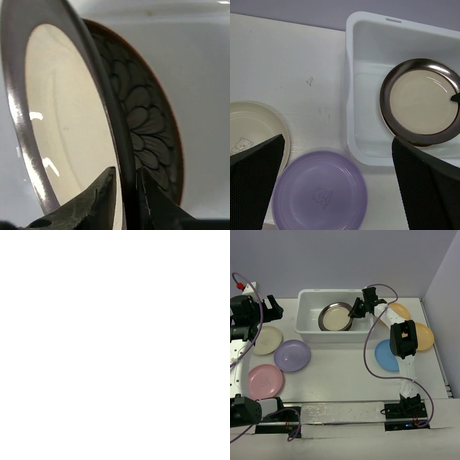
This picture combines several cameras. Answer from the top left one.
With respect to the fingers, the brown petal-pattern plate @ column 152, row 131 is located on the right.
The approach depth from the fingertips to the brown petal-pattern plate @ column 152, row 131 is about 2 inches.
